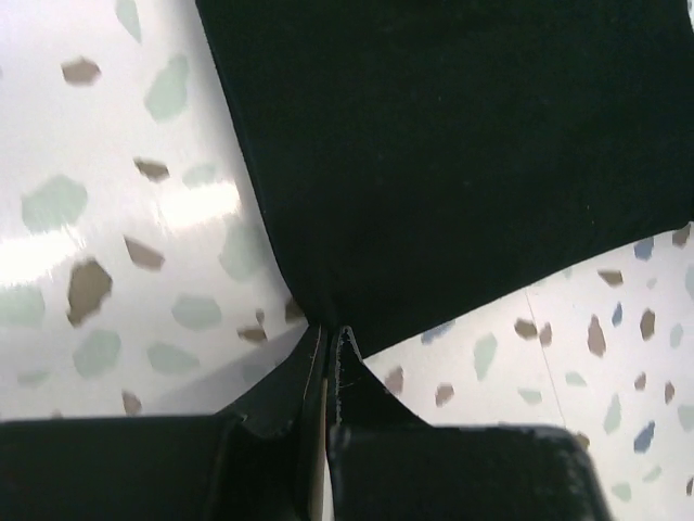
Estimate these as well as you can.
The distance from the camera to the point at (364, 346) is 15.9 cm.
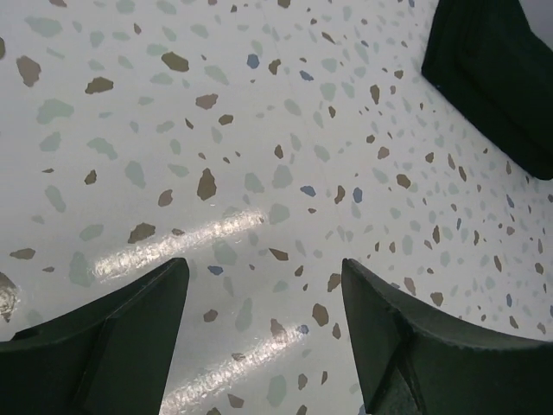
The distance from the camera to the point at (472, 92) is 42.6 cm.
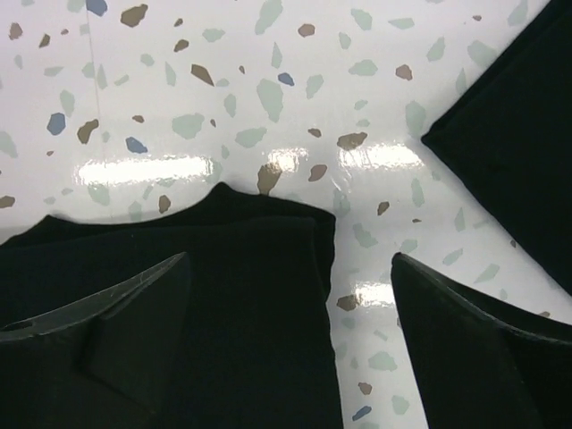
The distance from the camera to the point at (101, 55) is 22.6 cm.
